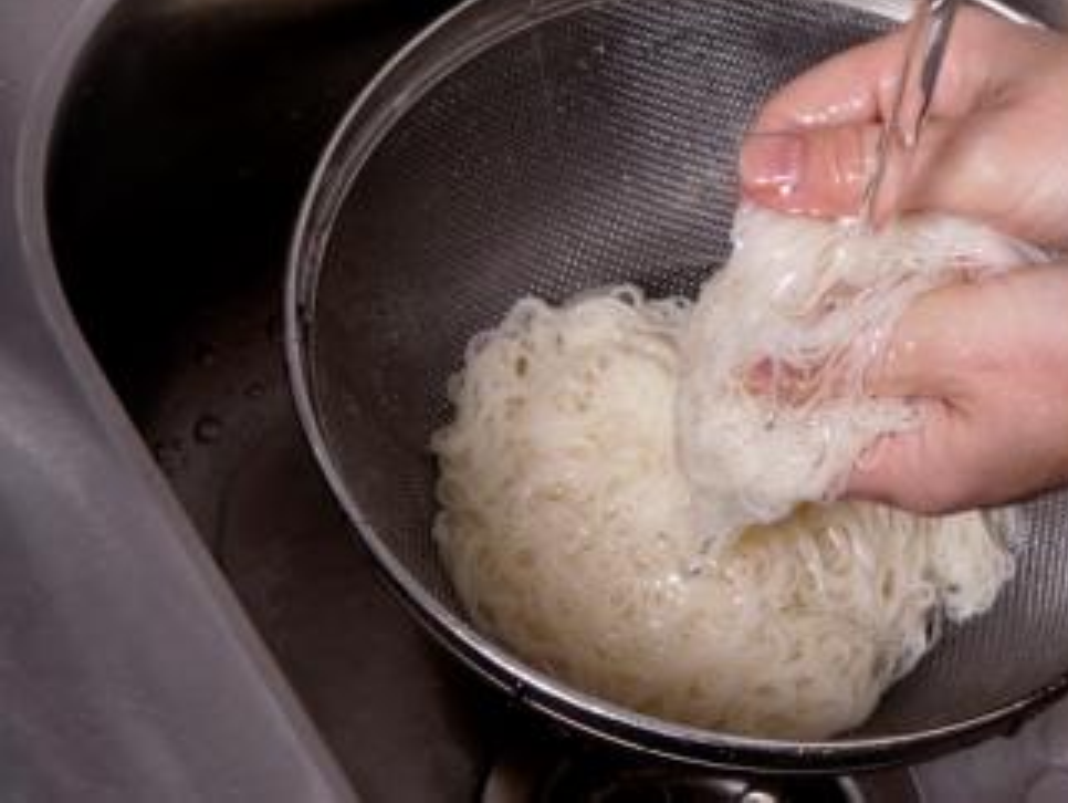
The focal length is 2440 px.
1. Which is nearer in depth, the strainer rim or the bundle of noodles at pixel (635,519)?
strainer rim
2. Any idea how wide the bundle of noodles at pixel (635,519) is? Report lengths in inches. Digits only.
6.0
3. Exceeds 20 inches in width: the metal colander? Yes or no?
No
4. From the camera, how far is the metal colander? Report lengths in inches. Digits only.
28.8
